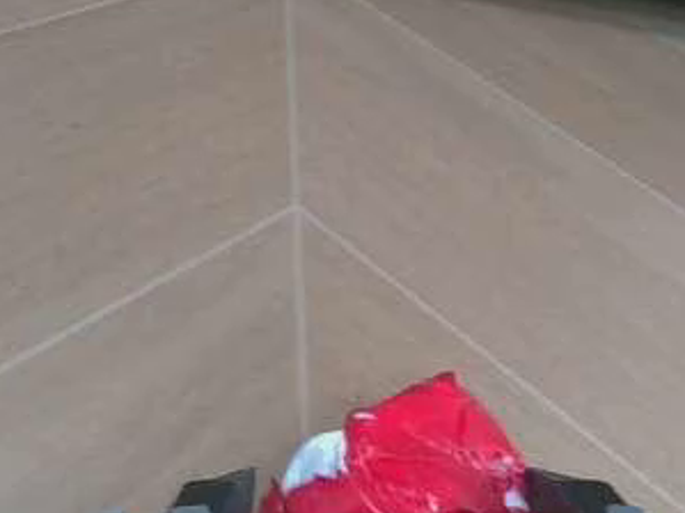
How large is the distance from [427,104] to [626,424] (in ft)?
0.511

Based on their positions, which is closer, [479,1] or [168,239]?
[168,239]

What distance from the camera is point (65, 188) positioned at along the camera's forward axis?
27.7 cm

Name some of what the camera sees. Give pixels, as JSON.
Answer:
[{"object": "red-and-white crumpled scrap", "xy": [406, 484]}]

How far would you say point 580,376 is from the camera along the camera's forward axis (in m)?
0.260

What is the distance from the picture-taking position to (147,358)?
23.5cm

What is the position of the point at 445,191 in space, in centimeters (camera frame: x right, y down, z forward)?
(3.6, -2.3, 31.4)

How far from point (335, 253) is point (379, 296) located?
0.070 feet

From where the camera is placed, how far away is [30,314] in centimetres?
23.8

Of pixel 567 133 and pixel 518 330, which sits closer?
pixel 518 330

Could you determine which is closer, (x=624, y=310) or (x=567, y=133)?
(x=624, y=310)

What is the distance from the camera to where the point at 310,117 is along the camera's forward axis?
331mm

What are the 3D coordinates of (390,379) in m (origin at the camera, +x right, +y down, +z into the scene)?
(0.013, 0.035, 0.251)

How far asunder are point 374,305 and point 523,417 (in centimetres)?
5.4

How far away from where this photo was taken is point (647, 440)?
0.247m

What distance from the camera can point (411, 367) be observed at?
0.255 m

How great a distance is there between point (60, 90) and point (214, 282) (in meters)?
0.104

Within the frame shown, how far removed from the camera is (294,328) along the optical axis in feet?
0.833
